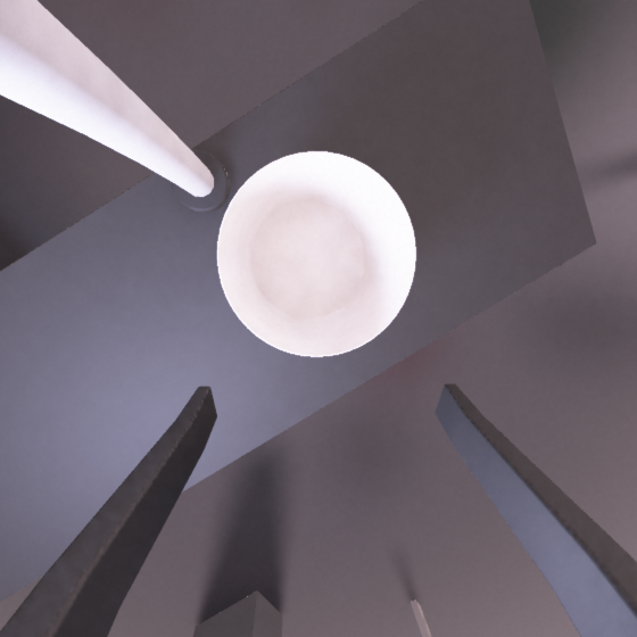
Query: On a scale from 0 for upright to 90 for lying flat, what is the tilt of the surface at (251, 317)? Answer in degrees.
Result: 1°
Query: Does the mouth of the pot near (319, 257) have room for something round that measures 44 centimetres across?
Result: No
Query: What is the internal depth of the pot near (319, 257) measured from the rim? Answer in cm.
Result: 19 centimetres
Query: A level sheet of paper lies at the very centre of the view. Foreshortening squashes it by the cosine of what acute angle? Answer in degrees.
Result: 14°
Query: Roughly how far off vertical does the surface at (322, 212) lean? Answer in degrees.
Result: 90°
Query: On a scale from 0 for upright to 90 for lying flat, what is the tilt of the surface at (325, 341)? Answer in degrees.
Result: 1°
